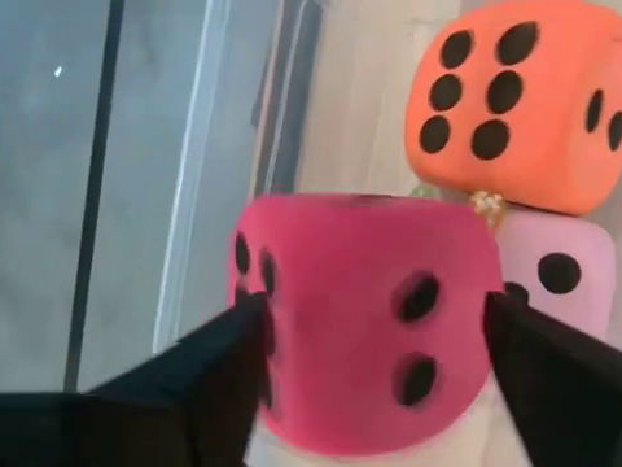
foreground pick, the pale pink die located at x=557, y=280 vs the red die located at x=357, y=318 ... red die
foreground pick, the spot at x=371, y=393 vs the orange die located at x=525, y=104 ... spot at x=371, y=393
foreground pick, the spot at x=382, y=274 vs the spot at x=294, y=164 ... spot at x=382, y=274
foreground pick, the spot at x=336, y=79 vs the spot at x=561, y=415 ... spot at x=561, y=415
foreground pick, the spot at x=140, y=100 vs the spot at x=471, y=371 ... spot at x=471, y=371
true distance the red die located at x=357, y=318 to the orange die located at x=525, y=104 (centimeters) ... 12.1
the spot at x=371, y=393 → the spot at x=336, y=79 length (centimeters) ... 24.5
